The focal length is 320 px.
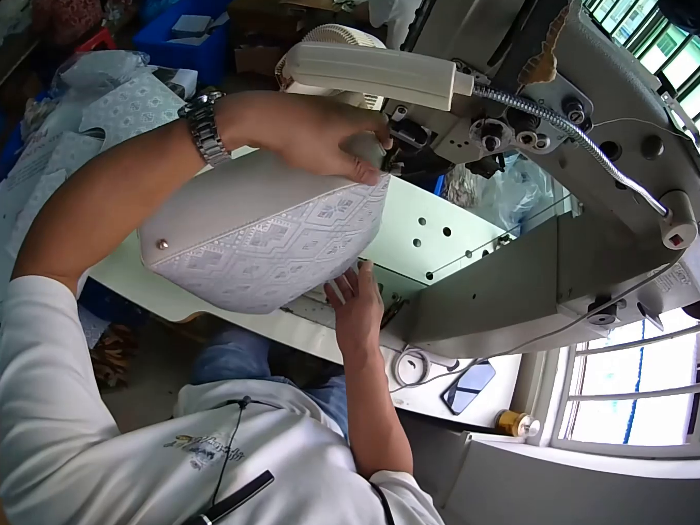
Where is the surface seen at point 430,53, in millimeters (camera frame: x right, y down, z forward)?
(50, -118, 150)

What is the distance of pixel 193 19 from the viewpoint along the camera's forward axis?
145.1cm

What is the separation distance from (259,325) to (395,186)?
1.662 ft

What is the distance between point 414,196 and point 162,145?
2.449ft

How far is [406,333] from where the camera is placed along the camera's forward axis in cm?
74.3

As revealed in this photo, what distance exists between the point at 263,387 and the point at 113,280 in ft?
2.683

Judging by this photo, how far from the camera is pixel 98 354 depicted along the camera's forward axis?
96.2 centimetres

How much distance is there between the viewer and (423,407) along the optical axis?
700mm

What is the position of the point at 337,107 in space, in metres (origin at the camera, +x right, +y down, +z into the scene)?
(-0.008, -0.129, 0.244)

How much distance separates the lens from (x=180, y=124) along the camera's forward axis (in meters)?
0.184

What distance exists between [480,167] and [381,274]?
0.508 meters

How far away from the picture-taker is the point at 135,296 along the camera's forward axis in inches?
40.04

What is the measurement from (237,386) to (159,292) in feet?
2.399

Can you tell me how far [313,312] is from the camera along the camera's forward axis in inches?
27.49

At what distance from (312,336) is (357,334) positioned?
0.248 metres

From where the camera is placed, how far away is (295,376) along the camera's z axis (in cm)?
121.0

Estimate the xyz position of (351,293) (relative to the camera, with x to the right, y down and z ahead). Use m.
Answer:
(0.003, 0.055, 0.564)

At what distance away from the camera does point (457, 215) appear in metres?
0.885
